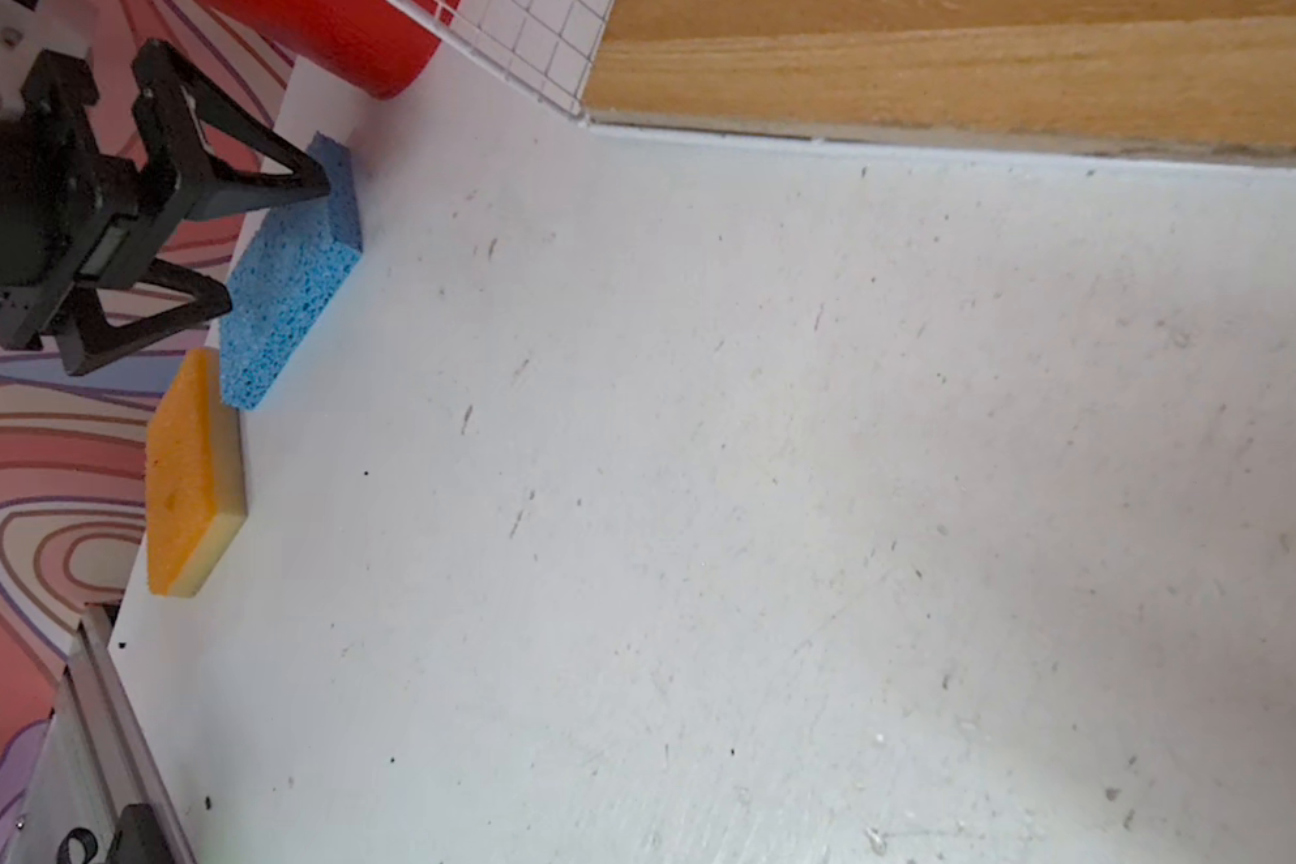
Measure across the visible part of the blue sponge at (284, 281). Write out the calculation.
True span ≈ 12.8 cm
Edges: (219, 388), (351, 174)
Apparent span = √((351 − 219)² + (388 − 174)²) = 251 px
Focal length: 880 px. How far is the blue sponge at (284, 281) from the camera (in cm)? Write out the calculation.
Distance from the camera = focal length × true span / apparent span = 880 × 12.8 / 251 = 44.9 cm
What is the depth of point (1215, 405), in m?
0.161
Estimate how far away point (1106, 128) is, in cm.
17.2
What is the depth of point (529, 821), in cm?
26.1
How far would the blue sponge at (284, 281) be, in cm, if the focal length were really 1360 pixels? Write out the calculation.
Distance from the camera = focal length × true span / apparent span = 1360 × 12.8 / 251 = 69.4 cm
